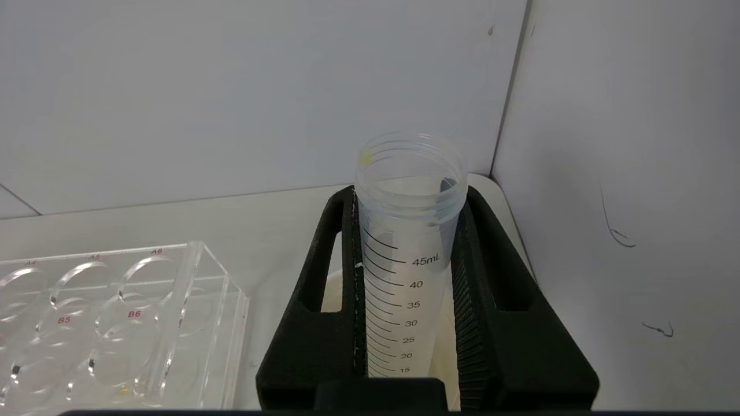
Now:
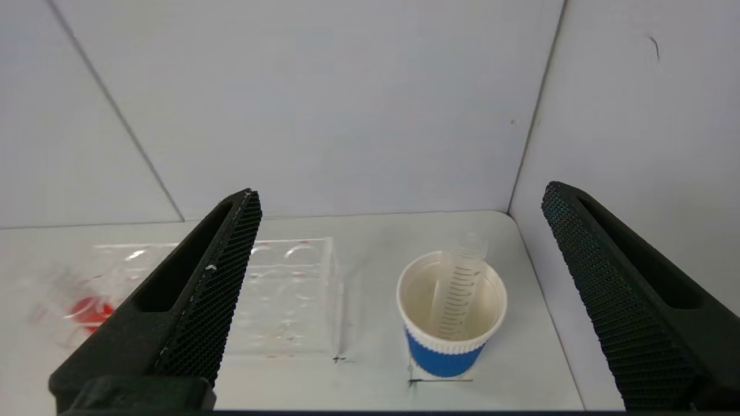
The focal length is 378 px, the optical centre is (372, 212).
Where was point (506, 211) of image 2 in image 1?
[488, 173]
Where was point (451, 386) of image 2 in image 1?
out of view
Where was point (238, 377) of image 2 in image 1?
out of view
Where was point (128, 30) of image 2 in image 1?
out of view
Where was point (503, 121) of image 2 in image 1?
[473, 28]
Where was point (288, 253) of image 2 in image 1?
[132, 269]
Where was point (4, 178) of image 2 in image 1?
out of view
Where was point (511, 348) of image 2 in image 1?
hidden
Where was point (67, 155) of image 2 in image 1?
out of view
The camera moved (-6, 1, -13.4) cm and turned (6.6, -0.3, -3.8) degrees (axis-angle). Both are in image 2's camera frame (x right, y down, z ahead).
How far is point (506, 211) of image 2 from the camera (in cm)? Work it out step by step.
In image 1: (488, 173)
Lens distortion: small
Without the rotation = (488, 173) rotated by (-6.6, 0.3, 3.8) degrees = (491, 224)
Parallax in x = 491 - 506 = -15 px
Pixels from centre = 491 - 372 = 119 px
Depth = (focal length * move right - pixels from centre * move ahead) / parallax = (378 * (-6) - 119 * (-13.4)) / (-15) = (-2268 - (-1594.6)) / (-15) = -673.4 / (-15) = 44.9 cm
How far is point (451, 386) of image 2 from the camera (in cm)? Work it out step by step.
In image 1: out of view, so can't triangulate
Estimated depth: about 31.5 cm
